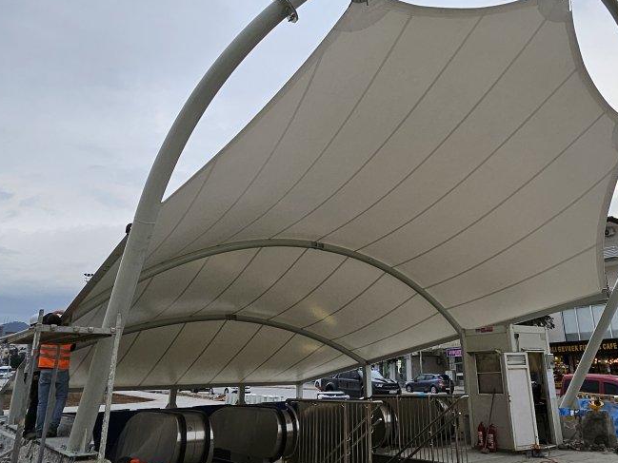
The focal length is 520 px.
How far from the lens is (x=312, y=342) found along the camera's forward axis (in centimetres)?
1538

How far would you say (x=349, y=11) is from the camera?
5.27m

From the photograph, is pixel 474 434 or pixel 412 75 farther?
pixel 474 434

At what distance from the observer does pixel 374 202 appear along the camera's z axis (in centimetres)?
857

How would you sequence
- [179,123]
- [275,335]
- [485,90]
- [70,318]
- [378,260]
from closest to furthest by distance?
1. [179,123]
2. [485,90]
3. [70,318]
4. [378,260]
5. [275,335]

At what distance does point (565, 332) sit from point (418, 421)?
32134 millimetres

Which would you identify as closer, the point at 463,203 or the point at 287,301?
the point at 463,203

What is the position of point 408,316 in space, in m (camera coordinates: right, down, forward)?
(2.47, 2.01, 12.71)

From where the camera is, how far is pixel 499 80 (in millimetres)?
6463

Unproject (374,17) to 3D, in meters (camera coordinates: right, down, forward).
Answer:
(0.71, -2.32, 5.38)

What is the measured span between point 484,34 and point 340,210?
3877 millimetres

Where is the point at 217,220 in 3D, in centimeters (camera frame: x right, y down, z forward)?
(-137, -21, 819)

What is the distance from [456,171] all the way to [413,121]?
1457 mm

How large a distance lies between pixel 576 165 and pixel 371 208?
3356 millimetres

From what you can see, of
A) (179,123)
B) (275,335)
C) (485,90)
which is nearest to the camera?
(179,123)

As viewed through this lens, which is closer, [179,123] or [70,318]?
[179,123]

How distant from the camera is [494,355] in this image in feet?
37.3

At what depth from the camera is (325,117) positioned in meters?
6.34

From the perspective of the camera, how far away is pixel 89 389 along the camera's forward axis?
6.05m

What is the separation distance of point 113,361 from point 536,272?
7579mm

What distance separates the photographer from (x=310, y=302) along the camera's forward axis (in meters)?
12.7

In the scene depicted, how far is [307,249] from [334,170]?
3.27 metres

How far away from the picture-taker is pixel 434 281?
11.1m
